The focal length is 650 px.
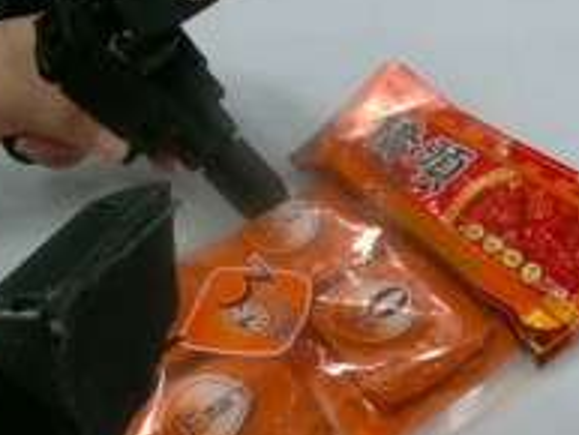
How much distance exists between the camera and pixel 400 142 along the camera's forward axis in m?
0.353

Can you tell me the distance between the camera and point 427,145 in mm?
343

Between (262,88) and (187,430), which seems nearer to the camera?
(187,430)

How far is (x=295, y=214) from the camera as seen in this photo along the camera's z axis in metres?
0.310

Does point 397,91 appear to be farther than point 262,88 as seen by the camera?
No

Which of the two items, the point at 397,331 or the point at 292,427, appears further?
the point at 397,331

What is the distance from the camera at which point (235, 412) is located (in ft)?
0.804

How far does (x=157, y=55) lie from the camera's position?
298 millimetres

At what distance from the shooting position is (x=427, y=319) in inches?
10.55

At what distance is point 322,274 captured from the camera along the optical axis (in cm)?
28.4

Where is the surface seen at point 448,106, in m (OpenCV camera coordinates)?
(0.092, -0.064, 0.367)

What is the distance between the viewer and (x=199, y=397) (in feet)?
0.820

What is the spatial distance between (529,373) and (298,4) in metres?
0.377

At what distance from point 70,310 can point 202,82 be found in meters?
0.265

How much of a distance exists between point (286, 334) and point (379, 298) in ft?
0.139

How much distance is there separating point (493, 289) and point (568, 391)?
5.0 cm

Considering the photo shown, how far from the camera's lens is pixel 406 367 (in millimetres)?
255

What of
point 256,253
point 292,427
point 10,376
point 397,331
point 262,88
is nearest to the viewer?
point 10,376

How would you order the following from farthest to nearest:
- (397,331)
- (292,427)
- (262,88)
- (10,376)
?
(262,88) > (397,331) > (292,427) > (10,376)

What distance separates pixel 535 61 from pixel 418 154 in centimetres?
14.7

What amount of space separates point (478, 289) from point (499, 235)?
0.099 feet

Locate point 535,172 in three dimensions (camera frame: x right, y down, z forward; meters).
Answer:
(0.120, -0.022, 0.306)

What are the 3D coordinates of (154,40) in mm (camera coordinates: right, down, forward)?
(-59, -79, 293)
